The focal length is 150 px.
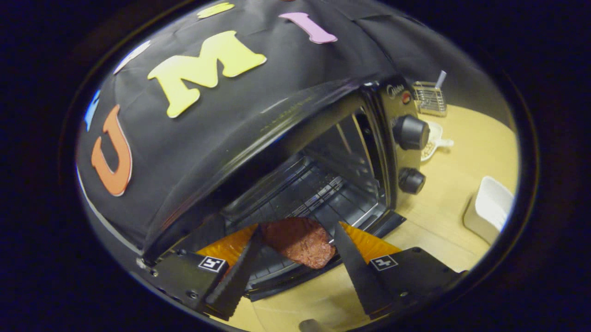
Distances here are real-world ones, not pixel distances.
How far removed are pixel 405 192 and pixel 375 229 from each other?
0.065 m

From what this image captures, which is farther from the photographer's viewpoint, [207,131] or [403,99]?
[207,131]

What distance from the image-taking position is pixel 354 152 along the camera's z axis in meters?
0.147

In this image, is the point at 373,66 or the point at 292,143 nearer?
the point at 292,143

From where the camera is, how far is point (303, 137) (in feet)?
0.213

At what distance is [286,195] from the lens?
0.875ft

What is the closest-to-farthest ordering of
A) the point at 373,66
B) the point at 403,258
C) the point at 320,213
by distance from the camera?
the point at 403,258
the point at 320,213
the point at 373,66

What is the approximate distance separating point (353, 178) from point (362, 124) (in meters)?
0.113

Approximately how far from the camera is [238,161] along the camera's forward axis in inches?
2.27

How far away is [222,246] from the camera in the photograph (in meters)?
0.091

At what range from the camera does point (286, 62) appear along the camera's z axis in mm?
360

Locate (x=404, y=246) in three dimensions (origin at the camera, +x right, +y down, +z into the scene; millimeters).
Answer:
(137, 119, 129)

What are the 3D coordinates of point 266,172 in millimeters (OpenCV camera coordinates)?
(-14, 2, 63)

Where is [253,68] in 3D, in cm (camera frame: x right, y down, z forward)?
(-14.1, -34.6, 33.2)

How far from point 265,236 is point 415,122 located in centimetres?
21.2

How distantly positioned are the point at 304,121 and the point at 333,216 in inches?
6.40

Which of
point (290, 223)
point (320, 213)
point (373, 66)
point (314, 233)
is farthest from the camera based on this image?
point (373, 66)

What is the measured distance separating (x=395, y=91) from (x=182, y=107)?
0.467 meters

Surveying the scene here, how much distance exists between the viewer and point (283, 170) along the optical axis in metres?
0.318

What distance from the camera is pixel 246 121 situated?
0.373 metres

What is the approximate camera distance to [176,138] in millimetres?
294

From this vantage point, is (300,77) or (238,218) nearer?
(238,218)

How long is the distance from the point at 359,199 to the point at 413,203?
9.5 cm
